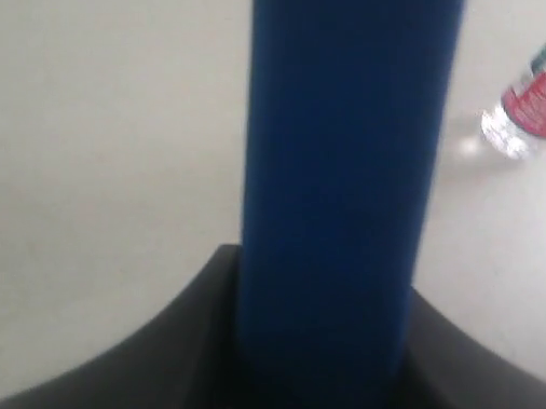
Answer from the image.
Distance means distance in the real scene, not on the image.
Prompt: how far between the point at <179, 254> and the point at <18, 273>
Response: 8.8cm.

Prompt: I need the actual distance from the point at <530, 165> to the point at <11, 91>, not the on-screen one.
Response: 43.8cm.

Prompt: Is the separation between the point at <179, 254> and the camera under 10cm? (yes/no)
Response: No.

